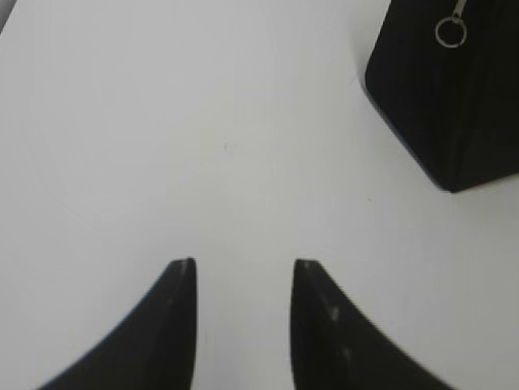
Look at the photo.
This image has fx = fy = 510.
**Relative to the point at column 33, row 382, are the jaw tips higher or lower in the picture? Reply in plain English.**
The jaw tips are higher in the picture.

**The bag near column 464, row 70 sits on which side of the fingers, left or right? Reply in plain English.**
I'm going with right.

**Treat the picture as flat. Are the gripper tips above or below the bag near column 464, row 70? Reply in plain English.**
In the picture, the gripper tips are below the bag near column 464, row 70.

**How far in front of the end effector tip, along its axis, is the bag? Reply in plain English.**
I'd say 0.276 meters.

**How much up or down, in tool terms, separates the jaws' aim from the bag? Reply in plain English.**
Target offset 0.004 meters up.

